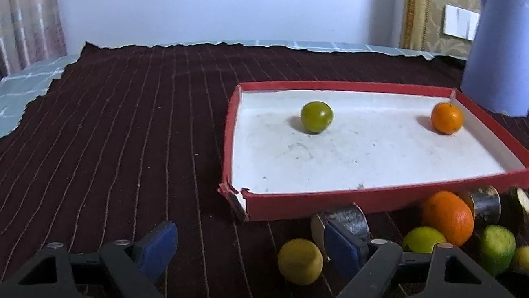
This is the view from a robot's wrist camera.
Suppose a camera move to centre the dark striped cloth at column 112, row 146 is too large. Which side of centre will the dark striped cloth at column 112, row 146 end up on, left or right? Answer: right
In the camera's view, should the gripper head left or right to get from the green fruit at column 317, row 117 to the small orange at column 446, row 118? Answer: right
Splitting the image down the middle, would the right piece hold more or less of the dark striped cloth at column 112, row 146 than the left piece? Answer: less
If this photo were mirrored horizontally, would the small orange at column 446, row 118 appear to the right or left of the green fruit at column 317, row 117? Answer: left
